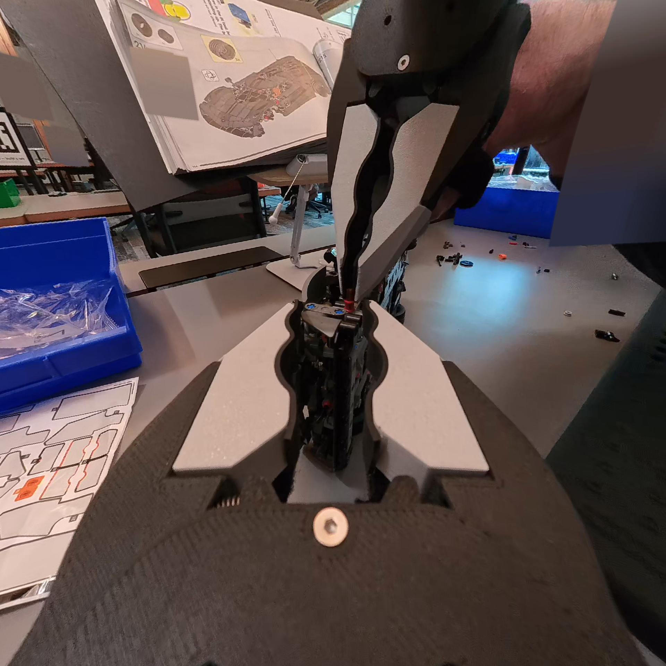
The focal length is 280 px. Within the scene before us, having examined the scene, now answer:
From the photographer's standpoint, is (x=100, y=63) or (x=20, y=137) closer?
(x=100, y=63)

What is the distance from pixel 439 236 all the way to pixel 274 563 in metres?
0.76

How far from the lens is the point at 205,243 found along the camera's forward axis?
129.7 centimetres

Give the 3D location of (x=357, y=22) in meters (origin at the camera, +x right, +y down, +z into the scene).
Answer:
(0.012, -0.155, 0.139)

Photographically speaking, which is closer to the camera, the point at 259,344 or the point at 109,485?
the point at 109,485

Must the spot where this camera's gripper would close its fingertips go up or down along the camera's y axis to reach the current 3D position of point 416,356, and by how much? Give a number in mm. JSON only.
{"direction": "down", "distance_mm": 23}

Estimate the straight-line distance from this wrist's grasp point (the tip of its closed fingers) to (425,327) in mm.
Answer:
234

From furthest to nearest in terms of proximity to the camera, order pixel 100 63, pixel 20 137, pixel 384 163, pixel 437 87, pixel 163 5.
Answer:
1. pixel 20 137
2. pixel 163 5
3. pixel 100 63
4. pixel 384 163
5. pixel 437 87

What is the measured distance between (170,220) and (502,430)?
140.0 centimetres

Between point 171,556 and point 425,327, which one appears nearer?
point 171,556

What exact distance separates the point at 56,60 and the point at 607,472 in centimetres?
61.3

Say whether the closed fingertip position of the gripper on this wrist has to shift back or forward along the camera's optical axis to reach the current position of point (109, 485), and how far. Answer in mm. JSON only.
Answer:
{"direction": "back", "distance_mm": 92}

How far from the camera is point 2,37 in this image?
375.3cm

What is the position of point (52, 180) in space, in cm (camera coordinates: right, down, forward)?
(-312.4, -169.8, 311.3)

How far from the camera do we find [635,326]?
353mm

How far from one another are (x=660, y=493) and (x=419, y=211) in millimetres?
218

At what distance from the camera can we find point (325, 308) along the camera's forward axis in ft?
0.49

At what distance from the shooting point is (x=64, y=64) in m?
0.30

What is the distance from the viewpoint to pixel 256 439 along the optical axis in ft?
0.22

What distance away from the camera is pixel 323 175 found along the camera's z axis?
388 mm

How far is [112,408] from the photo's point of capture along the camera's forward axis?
0.24 metres

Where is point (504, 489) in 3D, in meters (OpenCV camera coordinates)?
(0.036, 0.033, 0.058)

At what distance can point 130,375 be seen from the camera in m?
0.28

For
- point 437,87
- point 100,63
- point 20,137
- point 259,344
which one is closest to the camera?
point 259,344

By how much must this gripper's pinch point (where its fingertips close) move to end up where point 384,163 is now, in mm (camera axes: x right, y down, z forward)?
(29, -80, 6)

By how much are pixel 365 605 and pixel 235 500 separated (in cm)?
3.7

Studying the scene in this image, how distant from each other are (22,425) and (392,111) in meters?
0.35
